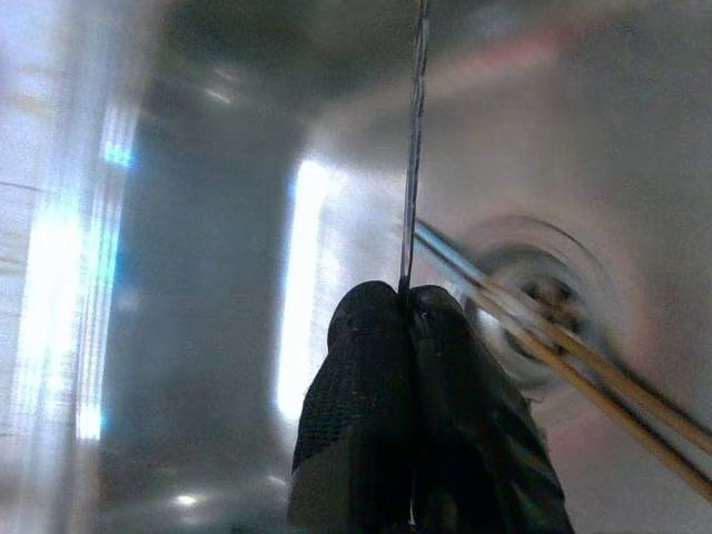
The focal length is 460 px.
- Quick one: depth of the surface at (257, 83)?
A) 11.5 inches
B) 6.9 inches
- A
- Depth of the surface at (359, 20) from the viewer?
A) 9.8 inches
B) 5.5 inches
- A
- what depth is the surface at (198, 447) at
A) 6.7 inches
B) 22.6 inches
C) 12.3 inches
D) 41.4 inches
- C
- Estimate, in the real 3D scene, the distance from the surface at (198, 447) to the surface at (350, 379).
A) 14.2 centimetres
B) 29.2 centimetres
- B
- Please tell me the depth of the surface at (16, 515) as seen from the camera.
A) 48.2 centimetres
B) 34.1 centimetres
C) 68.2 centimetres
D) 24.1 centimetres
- B
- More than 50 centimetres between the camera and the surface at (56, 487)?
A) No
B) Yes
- A
